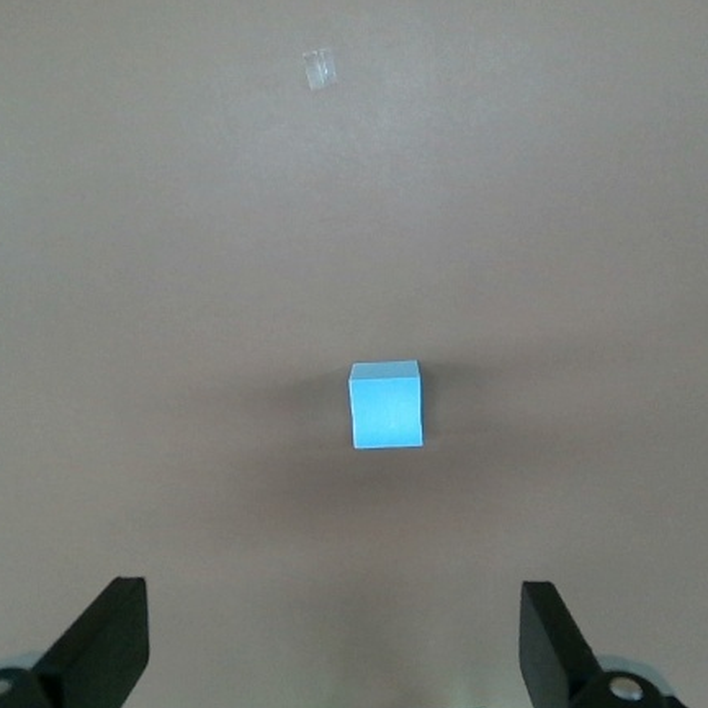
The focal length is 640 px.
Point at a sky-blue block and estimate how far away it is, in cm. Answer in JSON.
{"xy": [383, 388], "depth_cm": 52.6}
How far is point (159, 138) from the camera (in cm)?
54.3
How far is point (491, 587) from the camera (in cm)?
63.2
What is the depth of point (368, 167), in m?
0.544
